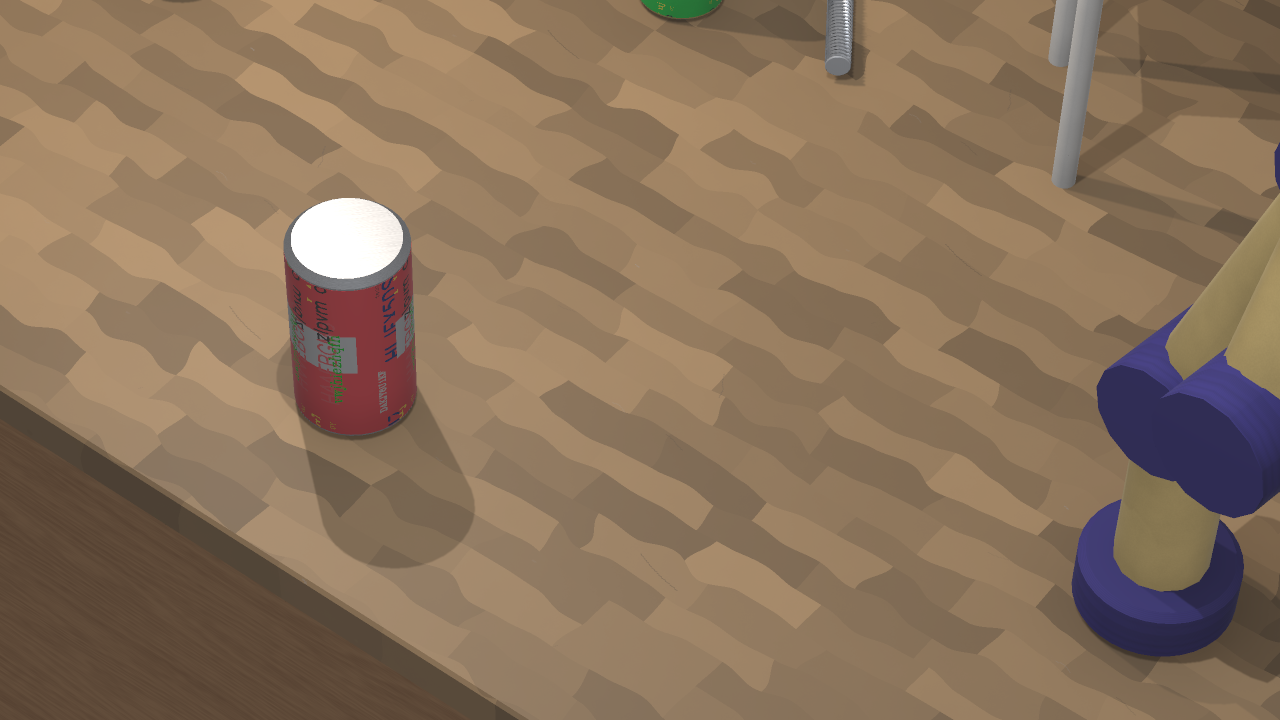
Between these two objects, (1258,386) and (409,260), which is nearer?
(1258,386)

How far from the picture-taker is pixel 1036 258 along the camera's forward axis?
2.048 m

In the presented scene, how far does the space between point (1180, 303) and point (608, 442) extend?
33.6 centimetres

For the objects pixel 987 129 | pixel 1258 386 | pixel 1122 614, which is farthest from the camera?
pixel 987 129

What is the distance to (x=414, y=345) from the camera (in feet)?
6.353

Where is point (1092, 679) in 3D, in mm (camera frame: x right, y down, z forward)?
(230, 162, 1851)

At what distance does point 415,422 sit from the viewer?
195.7cm

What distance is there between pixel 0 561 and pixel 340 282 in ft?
3.586

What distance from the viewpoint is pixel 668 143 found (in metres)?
2.104

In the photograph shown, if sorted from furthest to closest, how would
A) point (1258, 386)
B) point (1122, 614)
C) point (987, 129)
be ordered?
point (987, 129)
point (1122, 614)
point (1258, 386)

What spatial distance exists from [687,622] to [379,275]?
23.8 centimetres

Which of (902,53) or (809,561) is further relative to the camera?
(902,53)

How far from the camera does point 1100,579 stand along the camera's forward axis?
72.82 inches

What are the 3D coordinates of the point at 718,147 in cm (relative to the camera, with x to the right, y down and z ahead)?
(4.5, -12.3, 210.3)

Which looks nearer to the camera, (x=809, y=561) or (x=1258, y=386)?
(x=1258, y=386)

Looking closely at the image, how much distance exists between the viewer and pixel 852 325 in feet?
6.599

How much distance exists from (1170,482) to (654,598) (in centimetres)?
27.7

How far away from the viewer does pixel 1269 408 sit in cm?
160.0

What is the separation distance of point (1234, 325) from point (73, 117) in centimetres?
75.1

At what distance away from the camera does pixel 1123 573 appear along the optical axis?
1.852 meters

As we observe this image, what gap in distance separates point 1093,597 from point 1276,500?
0.142 m

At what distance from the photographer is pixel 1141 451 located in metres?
1.766

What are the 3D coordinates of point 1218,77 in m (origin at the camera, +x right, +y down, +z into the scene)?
(0.342, -0.167, 2.151)
